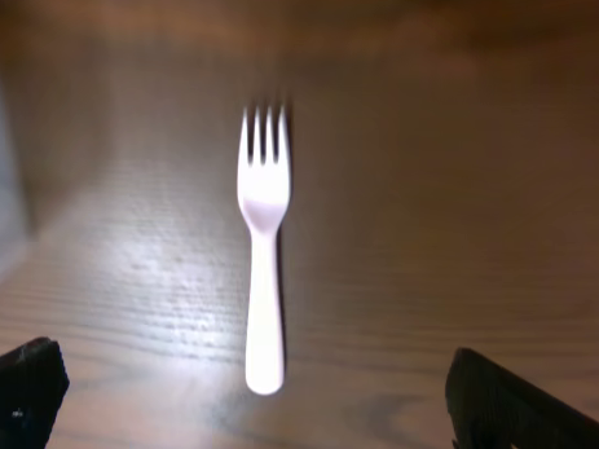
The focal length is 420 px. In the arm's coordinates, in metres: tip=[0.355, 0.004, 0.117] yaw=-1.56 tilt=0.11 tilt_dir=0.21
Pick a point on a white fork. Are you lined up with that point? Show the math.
White fork: at (263, 175)
Going straight down, the gripper lands at: (256, 218)
Gap right in the picture ≈ 0.003 m
Gap up in the picture ≈ 0.022 m
Picture right, in the arm's axes = (cos(yaw), sin(yaw)) = (cos(-1.56), sin(-1.56)) = (0.011, -1.000)
Picture up, in the arm's axes = (-sin(yaw), cos(yaw)) = (1.000, 0.011)
Move = gap right × picture right + gap up × picture up = 0.003 × (0.011, -1.000) + 0.022 × (1.000, 0.011) = (0.022, -0.003) m
Target = tip + move = (0.355, 0.004) + (0.022, -0.003) = (0.377, 0.001) m
Length of the move = √(0.022² + (-0.003)²) = 0.022 m
Lined up (within 0.02 m)? 0.022 ≥ 0.02, so no
